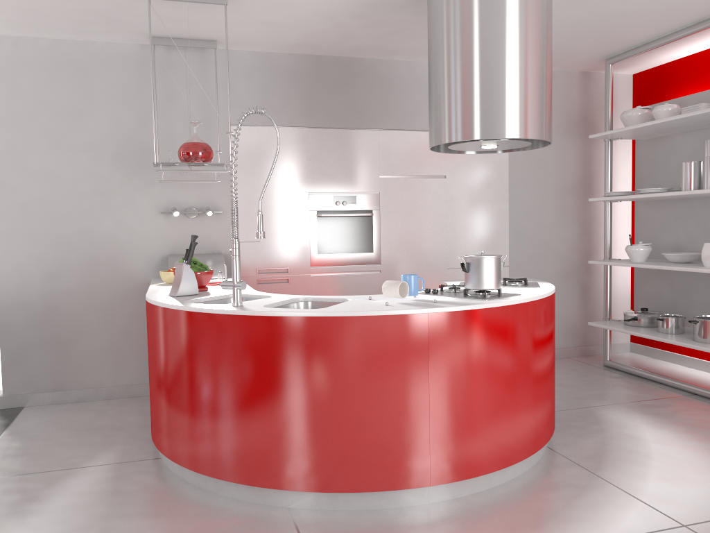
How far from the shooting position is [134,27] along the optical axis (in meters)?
4.13

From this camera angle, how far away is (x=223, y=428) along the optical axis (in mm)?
2782

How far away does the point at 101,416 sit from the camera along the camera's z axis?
4140mm

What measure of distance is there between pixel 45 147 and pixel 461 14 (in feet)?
10.0

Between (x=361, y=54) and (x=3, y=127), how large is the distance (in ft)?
8.73

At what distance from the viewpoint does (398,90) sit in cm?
507

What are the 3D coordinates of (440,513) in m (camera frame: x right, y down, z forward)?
(0.37, 1.06, 2.64)

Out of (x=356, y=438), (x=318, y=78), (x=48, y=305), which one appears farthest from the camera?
(x=318, y=78)

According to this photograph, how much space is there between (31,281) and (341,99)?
8.81ft

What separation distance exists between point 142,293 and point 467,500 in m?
2.91

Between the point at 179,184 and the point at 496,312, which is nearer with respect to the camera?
the point at 496,312

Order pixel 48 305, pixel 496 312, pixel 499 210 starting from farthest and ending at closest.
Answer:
1. pixel 499 210
2. pixel 48 305
3. pixel 496 312

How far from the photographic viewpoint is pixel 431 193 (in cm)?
521

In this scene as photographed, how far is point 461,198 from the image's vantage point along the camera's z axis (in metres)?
5.29

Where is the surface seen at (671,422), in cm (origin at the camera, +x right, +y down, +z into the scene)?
(195, 96, 378)

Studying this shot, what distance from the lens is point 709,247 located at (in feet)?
13.4

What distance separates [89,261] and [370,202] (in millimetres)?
2199

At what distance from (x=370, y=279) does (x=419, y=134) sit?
4.21ft

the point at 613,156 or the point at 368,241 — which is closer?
the point at 368,241

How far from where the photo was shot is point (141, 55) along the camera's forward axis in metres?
4.50

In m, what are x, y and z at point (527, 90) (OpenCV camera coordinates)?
(0.84, -0.86, 3.00)

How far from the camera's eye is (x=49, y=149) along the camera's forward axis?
172 inches

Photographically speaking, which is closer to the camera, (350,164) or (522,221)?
(350,164)
